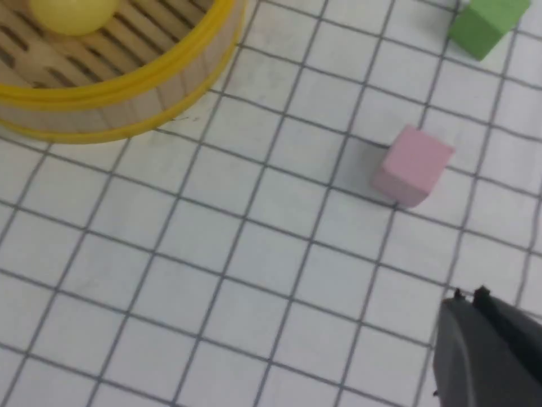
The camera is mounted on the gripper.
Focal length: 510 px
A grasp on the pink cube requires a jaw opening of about 1.4 in.
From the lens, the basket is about 11.6 in away.
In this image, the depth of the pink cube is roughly 12.6 in.
